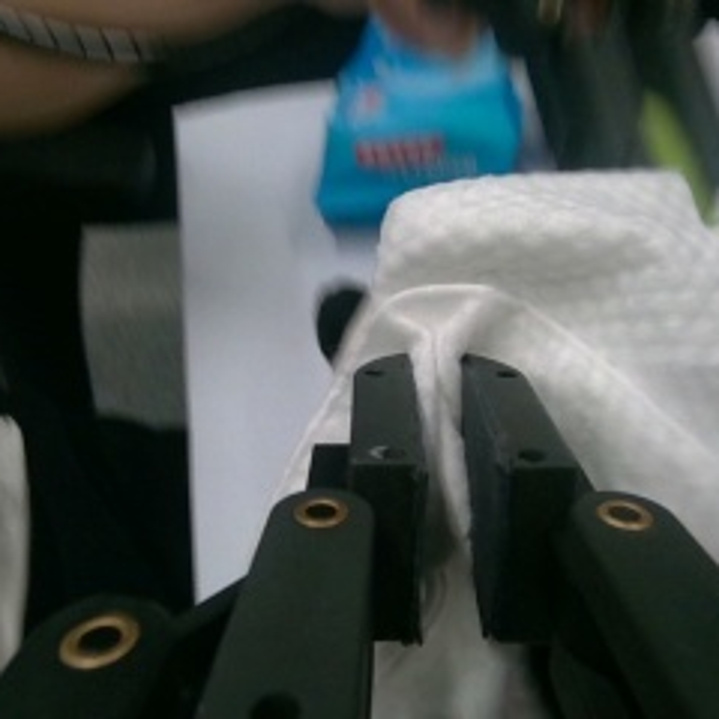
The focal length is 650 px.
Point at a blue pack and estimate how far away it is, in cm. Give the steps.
Location: (426, 112)
Opposite edges: (332, 118), (519, 142)
Span in the image = √((519 - 332)² + (142 - 118)²) = 189 px
Actual span ≈ 10.5 cm
Depth = focal length × actual span / span in the image = 650 × 10.5 / 189 = 36.1 cm
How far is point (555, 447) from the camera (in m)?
0.076
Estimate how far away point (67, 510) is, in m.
0.335
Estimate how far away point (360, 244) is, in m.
0.390
